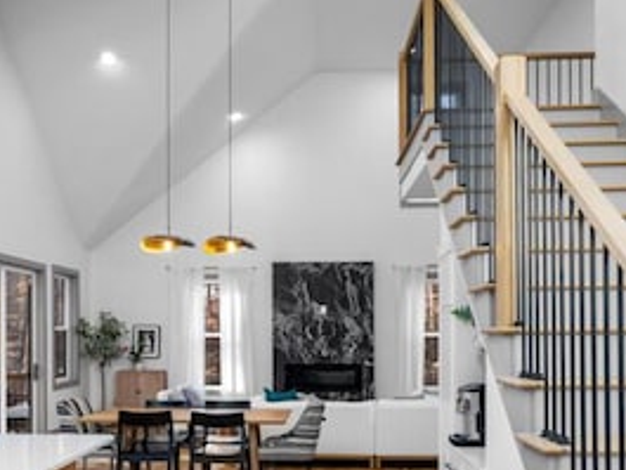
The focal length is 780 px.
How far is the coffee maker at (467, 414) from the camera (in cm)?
390.6
